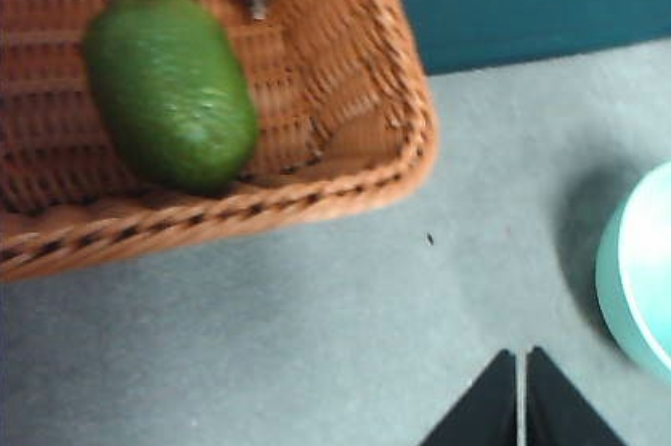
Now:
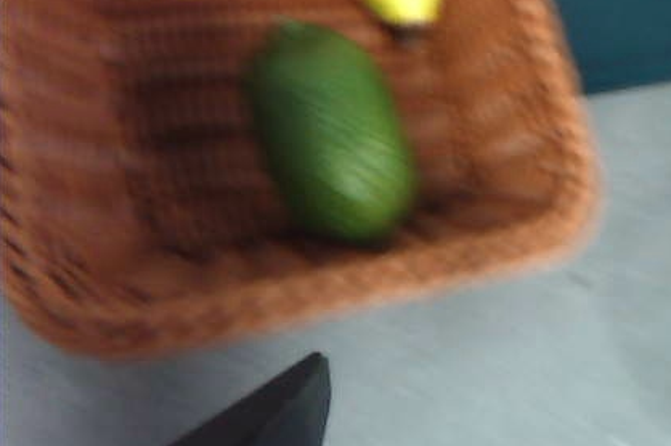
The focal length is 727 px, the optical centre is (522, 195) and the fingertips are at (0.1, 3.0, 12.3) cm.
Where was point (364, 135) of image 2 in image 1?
[205, 85]
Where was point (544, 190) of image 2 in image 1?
[391, 143]
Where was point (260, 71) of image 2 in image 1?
[100, 25]
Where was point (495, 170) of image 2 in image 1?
[341, 130]
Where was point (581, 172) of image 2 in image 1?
[428, 127]
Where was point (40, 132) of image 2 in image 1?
out of view
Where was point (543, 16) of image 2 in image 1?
out of view
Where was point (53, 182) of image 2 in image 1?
out of view
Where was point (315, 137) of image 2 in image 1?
[154, 84]
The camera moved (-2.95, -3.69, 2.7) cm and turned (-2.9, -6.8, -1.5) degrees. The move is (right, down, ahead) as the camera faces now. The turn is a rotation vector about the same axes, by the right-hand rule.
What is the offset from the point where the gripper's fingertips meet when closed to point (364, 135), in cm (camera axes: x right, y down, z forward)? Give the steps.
In image 1: (205, 85)
Lens distortion: small
Corrected for the turn = (205, 85) rotated by (2.9, 6.8, 1.5) degrees = (304, 46)
Shift in y = 46 − 135 = -89 px
Pixels from centre = 46 − 195 = -149 px
Depth = (focal length × move down − pixels from centre × move ahead) ÷ shift = (727 × (-3.69) − (-149) × 2.7) ÷ (-89) = (-2682.63 − (-402.3)) ÷ (-89) = -2280.33 ÷ (-89) = 25.6 cm
Right of the camera = (x − centre x) × depth ÷ focal length = (364 − 522) × 25.6 ÷ 727 = -5.6 cm
Down from the camera = (y − centre y) × depth ÷ focal length = (135 − 195) × 25.6 ÷ 727 = -2.1 cm
From the fingertips = (right, down, depth) − fingertips = (-5.6, -2.1, 25.6) − (0.1, 3.0, 12.3) = (-5.7, -5.1, 13.3) cm
Is that point where the fingertips would close? no
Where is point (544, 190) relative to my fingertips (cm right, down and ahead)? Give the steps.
In image 1: (391, 143)
Lens distortion: small
Corrected for the turn = (391, 143) rotated by (2.9, 6.8, 1.5) degrees = (480, 105)
Shift in y = 105 − 190 = -85 px
Pixels from centre = 105 − 195 = -90 px
Depth = (focal length × move down − pixels from centre × move ahead) ÷ shift = (727 × (-3.69) − (-90) × 2.7) ÷ (-85) = (-2682.63 − (-243)) ÷ (-85) = -2439.63 ÷ (-85) = 28.7 cm
Right of the camera = (x − centre x) × depth ÷ focal length = (544 − 522) × 28.7 ÷ 727 = 0.9 cm
Down from the camera = (y − centre y) × depth ÷ focal length = (190 − 195) × 28.7 ÷ 727 = -0.2 cm
From the fingertips = (right, down, depth) − fingertips = (0.9, -0.2, 28.7) − (0.1, 3.0, 12.3) = (0.8, -3.2, 16.4) cm
Is that point where the fingertips would close? no
